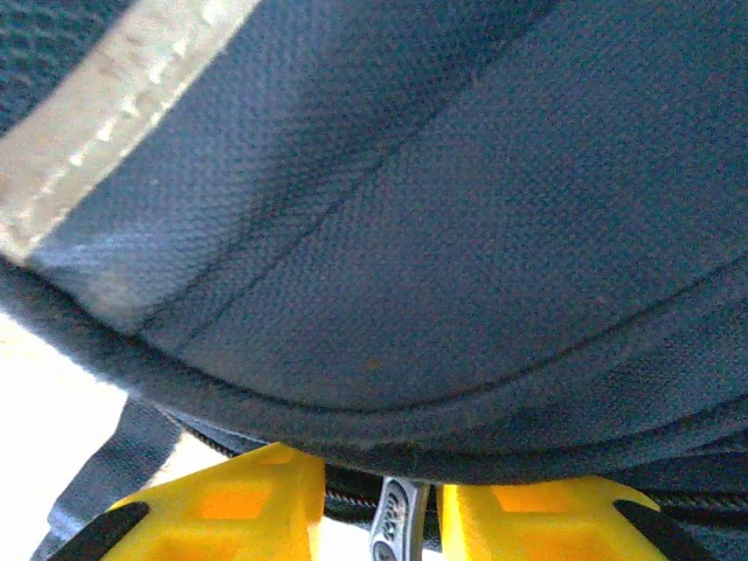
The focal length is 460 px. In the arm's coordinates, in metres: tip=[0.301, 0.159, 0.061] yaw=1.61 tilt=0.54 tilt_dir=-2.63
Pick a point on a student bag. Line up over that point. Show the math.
Student bag: at (466, 233)
Going straight down, the gripper lands at: (380, 453)
Gap right in the image: about 0.021 m
Gap up in the image: about 0.040 m
Image right, in the arm's axes = (cos(yaw), sin(yaw)) = (cos(1.61), sin(1.61)) = (-0.039, 0.999)
Image up, in the arm's axes = (-sin(yaw), cos(yaw)) = (-0.999, -0.039)
Move = gap right * image right + gap up * image up = 0.021 * (-0.039, 0.999) + 0.040 * (-0.999, -0.039) = (-0.041, 0.019) m
Target = tip + move = (0.301, 0.159) + (-0.041, 0.019) = (0.260, 0.178) m
Distance to move = sqrt((-0.041)^2 + 0.019^2) = 0.045 m
Lined up before the move (within 0.02 m)? 0.045 >= 0.02, so no
